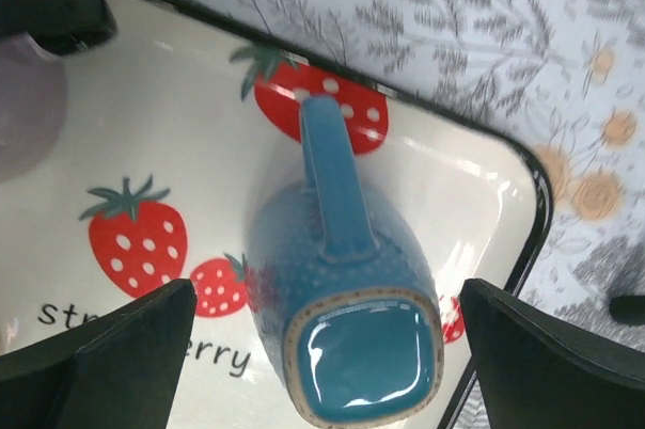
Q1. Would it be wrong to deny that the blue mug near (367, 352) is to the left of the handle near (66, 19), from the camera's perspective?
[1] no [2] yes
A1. [1]

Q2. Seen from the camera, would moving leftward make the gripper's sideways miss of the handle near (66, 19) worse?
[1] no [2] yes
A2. [1]

